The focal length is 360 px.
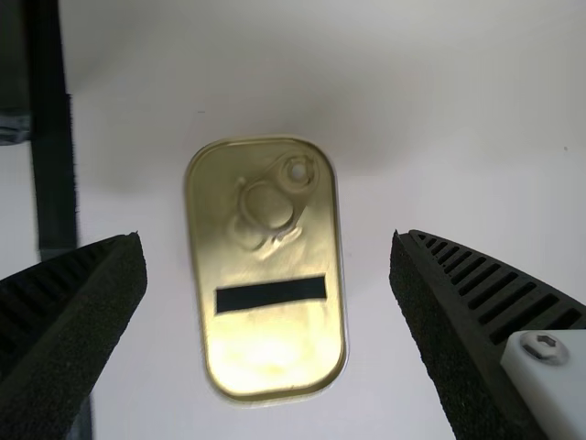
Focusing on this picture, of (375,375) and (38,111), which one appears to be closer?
(38,111)

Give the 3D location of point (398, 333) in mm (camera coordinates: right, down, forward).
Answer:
(57, 61, 193)

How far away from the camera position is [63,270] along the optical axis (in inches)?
3.52

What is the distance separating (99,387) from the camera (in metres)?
0.17

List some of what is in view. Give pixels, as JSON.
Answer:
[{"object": "ring-pull", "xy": [275, 196]}]

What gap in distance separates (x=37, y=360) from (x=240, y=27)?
16.0 cm

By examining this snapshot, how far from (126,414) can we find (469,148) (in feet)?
0.73

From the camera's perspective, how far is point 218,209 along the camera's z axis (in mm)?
172

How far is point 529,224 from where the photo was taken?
0.20 metres

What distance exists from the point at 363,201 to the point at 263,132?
0.06m

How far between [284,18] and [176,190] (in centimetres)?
9.8

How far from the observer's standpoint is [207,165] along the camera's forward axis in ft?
0.56

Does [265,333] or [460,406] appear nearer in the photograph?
[460,406]

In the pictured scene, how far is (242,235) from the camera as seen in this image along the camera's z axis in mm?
175

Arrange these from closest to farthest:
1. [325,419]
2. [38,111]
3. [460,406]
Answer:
1. [460,406]
2. [38,111]
3. [325,419]

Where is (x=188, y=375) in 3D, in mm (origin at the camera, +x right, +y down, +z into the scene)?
(-53, 78, 180)

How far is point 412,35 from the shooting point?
0.18 meters

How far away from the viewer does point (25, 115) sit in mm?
150
